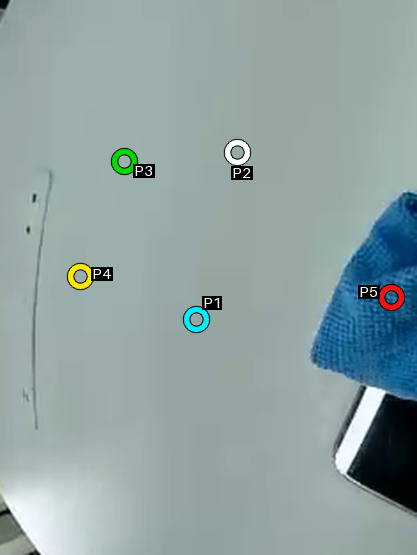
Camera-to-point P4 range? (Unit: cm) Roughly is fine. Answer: 30 cm
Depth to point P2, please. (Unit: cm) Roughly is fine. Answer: 19 cm
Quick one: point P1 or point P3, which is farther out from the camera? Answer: point P3
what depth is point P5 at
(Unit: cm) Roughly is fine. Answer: 10 cm
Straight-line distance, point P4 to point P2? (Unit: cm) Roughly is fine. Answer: 17 cm
